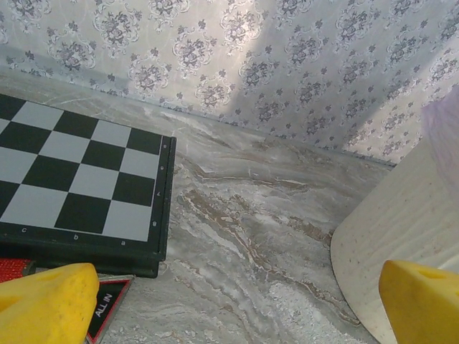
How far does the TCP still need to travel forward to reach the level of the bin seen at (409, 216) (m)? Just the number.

0.177

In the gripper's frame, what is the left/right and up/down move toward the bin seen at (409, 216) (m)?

right: 0.181 / down: 0.096

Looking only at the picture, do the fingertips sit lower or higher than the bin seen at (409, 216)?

lower

